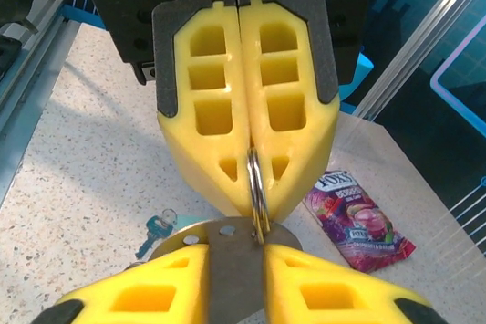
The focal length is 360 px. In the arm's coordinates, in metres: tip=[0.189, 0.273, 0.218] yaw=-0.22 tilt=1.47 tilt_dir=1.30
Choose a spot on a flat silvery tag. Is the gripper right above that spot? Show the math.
Flat silvery tag: at (236, 273)
Spot straight below the gripper: (236, 262)
Gap right in the picture ≈ 0.004 m
Gap up in the picture ≈ 0.003 m
Picture right, in the arm's axes = (cos(yaw), sin(yaw)) = (cos(-0.22), sin(-0.22)) = (0.976, -0.218)
Picture up, in the arm's axes = (-sin(yaw), cos(yaw)) = (0.218, 0.976)
Move = gap right × picture right + gap up × picture up = 0.004 × (0.976, -0.218) + 0.003 × (0.218, 0.976) = (0.005, 0.002) m
Goal = tip + move = (0.189, 0.273) + (0.005, 0.002) = (0.194, 0.275) m
Distance to move = √(0.005² + 0.002²) = 0.005 m
Lined up (within 0.02 m)? 0.005 < 0.02, so yes
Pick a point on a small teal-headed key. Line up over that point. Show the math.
Small teal-headed key: at (158, 228)
Spot straight below the gripper: (236, 262)
Gap right in the picture ≈ 0.018 m (measured in the arm's xy plane; from this camera angle, the point appears left of the landing spot)
Gap up in the picture ≈ 0.181 m
Picture right, in the arm's axes = (cos(yaw), sin(yaw)) = (cos(-0.22), sin(-0.22)) = (0.976, -0.218)
Picture up, in the arm's axes = (-sin(yaw), cos(yaw)) = (0.218, 0.976)
Move = gap right × picture right + gap up × picture up = 0.018 × (0.976, -0.218) + 0.181 × (0.218, 0.976) = (0.057, 0.173) m
Goal = tip + move = (0.189, 0.273) + (0.057, 0.173) = (0.246, 0.446) m
Distance to move = √(0.057² + 0.173²) = 0.182 m
Lined up to begin with (within 0.02 m)? 0.182 ≥ 0.02, so no
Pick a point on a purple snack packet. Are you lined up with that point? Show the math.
Purple snack packet: at (359, 220)
Spot straight below the gripper: (236, 262)
Gap right in the picture ≈ 0.263 m
Gap up in the picture ≈ 0.263 m
Picture right, in the arm's axes = (cos(yaw), sin(yaw)) = (cos(-0.22), sin(-0.22)) = (0.976, -0.218)
Picture up, in the arm's axes = (-sin(yaw), cos(yaw)) = (0.218, 0.976)
Move = gap right × picture right + gap up × picture up = 0.263 × (0.976, -0.218) + 0.263 × (0.218, 0.976) = (0.314, 0.199) m
Goal = tip + move = (0.189, 0.273) + (0.314, 0.199) = (0.503, 0.472) m
Distance to move = √(0.314² + 0.199²) = 0.372 m
Lined up (within 0.02 m)? 0.372 ≥ 0.02, so no
